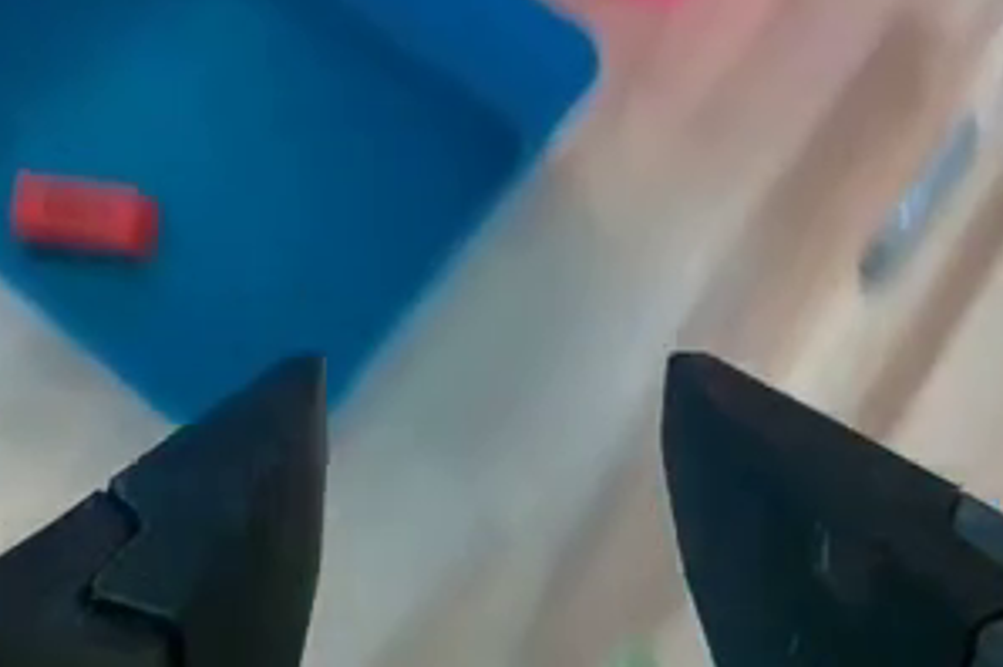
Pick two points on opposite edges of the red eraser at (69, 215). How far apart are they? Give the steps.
Physical span: about 5.2 cm
Edge pixels: (10, 207), (157, 227)
Span in the image = sqrt((157 - 10)^2 + (227 - 207)^2) = 148 px
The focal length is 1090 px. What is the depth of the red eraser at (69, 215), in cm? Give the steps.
Distance = focal length * physical span / span in the image = 1090 * 5.2 / 148 = 38.3 cm
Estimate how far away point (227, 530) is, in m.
0.068
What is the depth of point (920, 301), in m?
0.416
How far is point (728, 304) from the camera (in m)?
0.410
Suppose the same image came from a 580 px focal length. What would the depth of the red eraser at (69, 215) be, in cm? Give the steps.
Distance = focal length * physical span / span in the image = 580 * 5.2 / 148 = 20.4 cm
